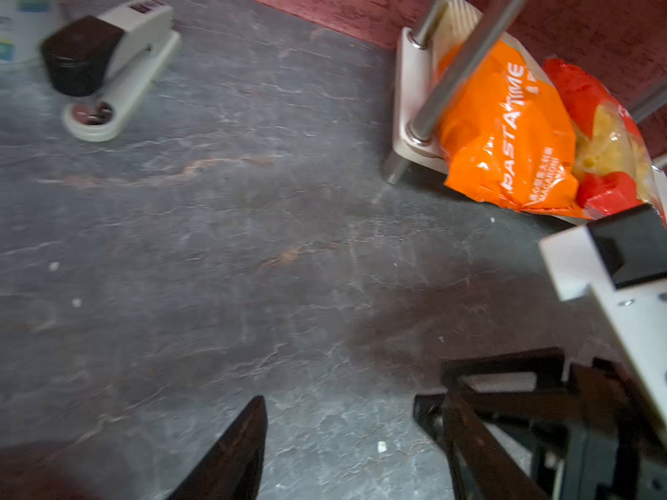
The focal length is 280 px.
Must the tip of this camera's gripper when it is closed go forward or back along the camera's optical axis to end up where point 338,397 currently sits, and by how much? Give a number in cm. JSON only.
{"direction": "forward", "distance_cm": 12.6}

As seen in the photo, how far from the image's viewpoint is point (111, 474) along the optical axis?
172 millimetres

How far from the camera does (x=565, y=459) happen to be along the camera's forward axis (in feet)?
0.333

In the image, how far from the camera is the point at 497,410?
125 mm

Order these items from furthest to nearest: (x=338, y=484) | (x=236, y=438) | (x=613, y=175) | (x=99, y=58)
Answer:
(x=613, y=175), (x=99, y=58), (x=338, y=484), (x=236, y=438)

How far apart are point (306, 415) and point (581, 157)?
35.0 cm

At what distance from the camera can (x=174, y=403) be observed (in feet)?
0.631

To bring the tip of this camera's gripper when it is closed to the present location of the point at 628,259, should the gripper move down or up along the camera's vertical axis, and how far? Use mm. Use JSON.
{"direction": "up", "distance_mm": 46}

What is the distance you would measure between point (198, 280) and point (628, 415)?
260 mm

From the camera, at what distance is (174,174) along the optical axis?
0.838 ft

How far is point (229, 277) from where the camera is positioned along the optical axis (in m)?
0.234

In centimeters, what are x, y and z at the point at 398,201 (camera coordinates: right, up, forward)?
(7.6, 5.3, 32.0)

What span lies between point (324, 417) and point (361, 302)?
9.0 centimetres

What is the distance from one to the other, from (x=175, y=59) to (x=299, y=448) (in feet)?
1.190

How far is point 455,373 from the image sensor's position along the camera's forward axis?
19.6cm

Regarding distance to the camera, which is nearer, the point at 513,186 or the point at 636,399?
the point at 636,399

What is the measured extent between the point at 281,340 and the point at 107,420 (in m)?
0.109

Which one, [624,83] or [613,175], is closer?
[613,175]

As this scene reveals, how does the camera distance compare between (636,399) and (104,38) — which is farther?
(104,38)

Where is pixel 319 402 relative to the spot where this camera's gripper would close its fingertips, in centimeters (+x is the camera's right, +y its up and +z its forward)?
(-1.6, -5.7, 12.1)

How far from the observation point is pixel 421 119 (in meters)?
0.256

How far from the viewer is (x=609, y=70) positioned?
50.9 centimetres

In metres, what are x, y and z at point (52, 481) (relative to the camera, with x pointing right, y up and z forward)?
(-0.150, -0.117, 0.165)

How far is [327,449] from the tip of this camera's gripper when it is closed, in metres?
0.138

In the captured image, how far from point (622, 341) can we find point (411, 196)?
0.240 m

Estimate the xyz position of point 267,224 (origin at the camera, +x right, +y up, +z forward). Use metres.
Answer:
(-0.059, 0.022, 0.261)

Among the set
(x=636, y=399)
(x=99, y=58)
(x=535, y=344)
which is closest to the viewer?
(x=636, y=399)
